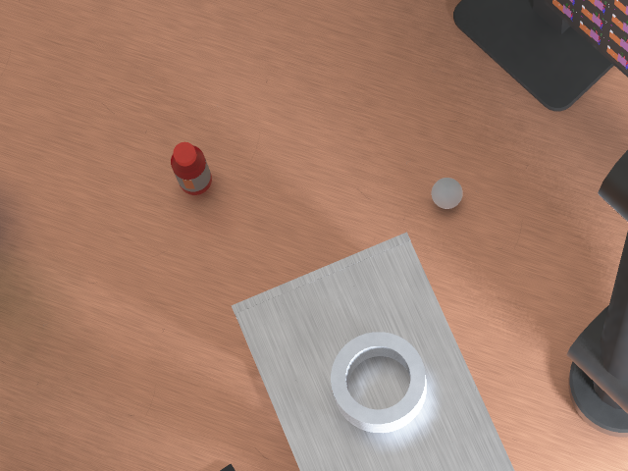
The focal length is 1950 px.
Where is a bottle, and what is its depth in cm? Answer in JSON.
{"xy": [190, 169], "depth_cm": 263.0}
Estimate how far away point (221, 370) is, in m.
2.631
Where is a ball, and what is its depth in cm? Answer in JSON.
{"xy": [446, 192], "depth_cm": 263.8}
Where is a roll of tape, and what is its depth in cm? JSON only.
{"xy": [363, 352], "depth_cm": 229.6}
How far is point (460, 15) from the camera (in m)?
2.751
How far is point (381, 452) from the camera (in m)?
2.294
